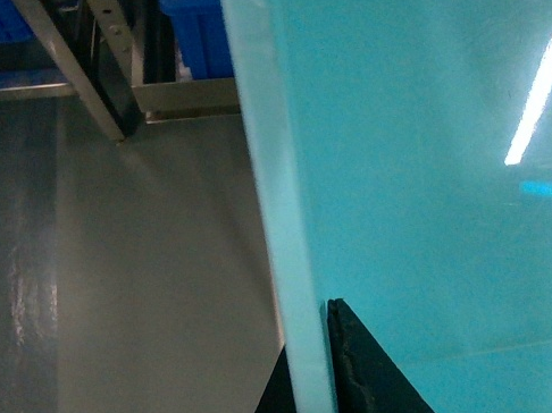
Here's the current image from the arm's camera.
the surface at (136, 62) range from camera:
880 millimeters
the surface at (468, 47) range from camera:
145 millimeters
the surface at (468, 374) range from camera:
162 millimeters
the surface at (55, 241) range from camera:
1007 millimeters
the surface at (444, 355) range from camera:
161 millimeters
